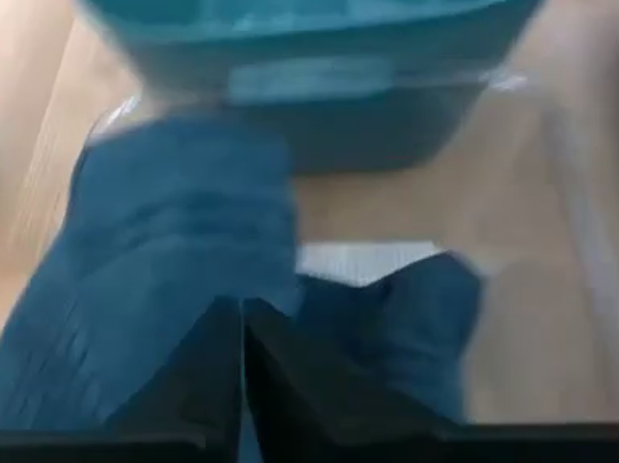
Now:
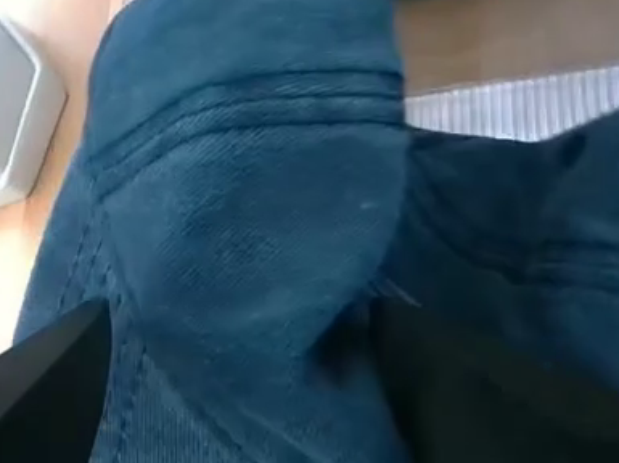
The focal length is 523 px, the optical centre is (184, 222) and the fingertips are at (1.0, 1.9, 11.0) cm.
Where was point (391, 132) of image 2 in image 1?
[288, 250]
